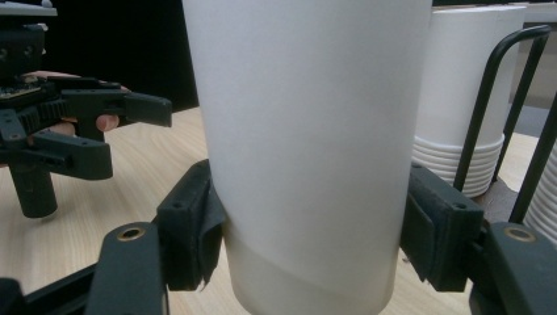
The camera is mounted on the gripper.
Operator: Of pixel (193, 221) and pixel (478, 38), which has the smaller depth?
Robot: Pixel (193, 221)
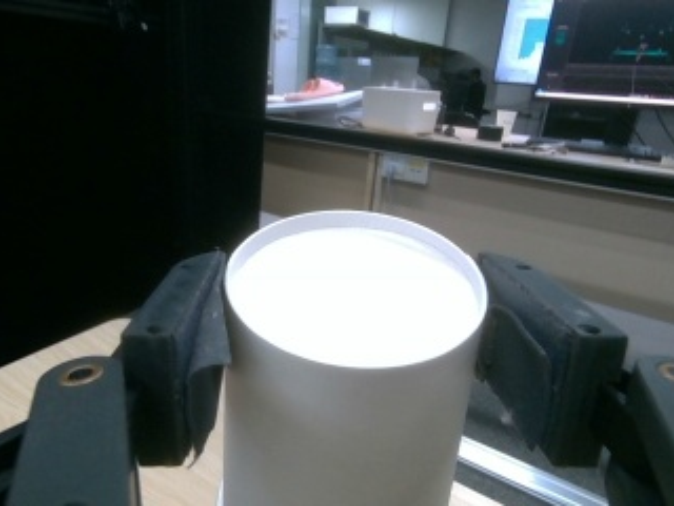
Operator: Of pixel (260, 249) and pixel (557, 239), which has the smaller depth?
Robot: Pixel (260, 249)
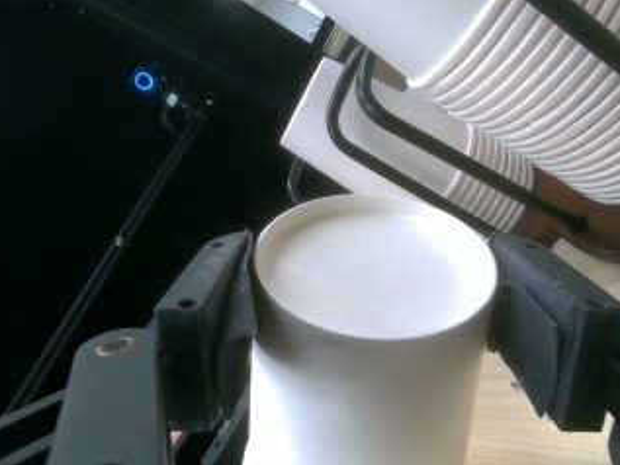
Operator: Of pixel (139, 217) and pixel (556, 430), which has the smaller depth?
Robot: Pixel (556, 430)
